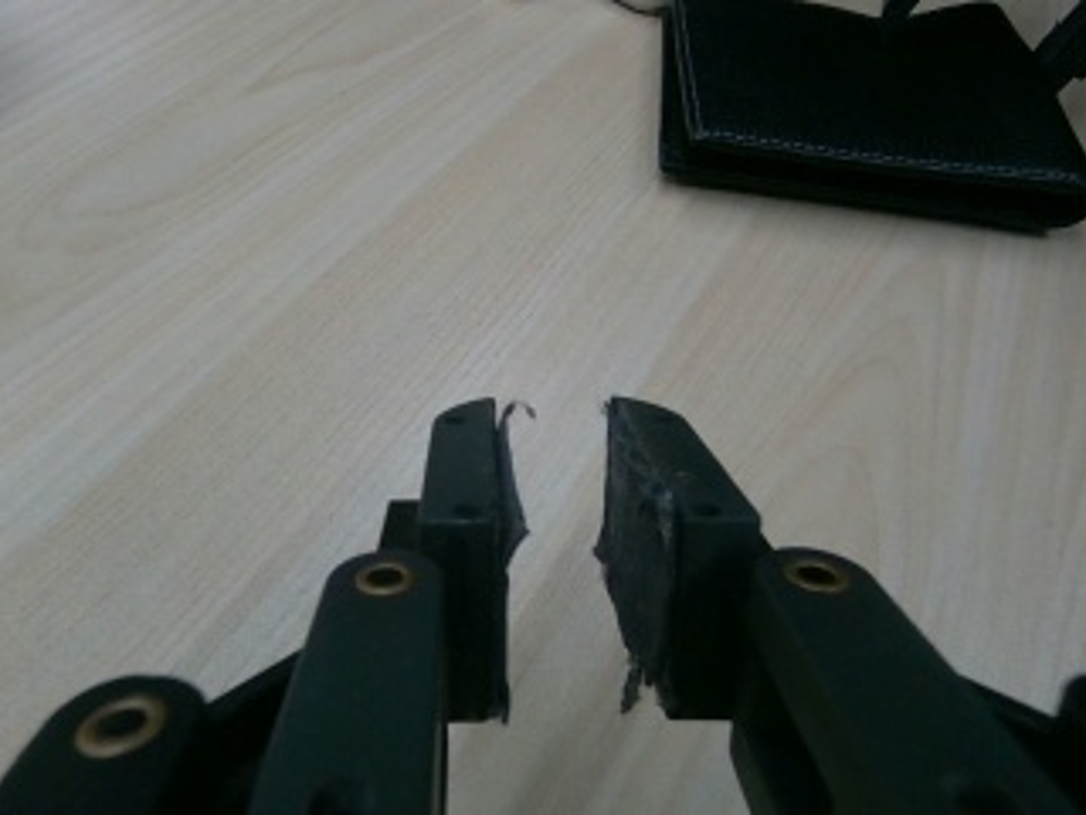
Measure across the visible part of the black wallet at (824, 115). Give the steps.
Real span ~ 11.9 cm
Endpoints: (663, 115), (1063, 115)
Span in the image = 1063 - 663 = 400 px
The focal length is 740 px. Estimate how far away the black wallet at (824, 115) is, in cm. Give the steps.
Distance = focal length * real span / span in the image = 740 * 11.9 / 400 = 22.0 cm
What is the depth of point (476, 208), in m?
0.20
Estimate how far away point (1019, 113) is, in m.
0.22
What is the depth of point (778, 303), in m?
0.19
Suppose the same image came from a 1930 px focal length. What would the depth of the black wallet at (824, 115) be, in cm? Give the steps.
Distance = focal length * real span / span in the image = 1930 * 11.9 / 400 = 57.4 cm
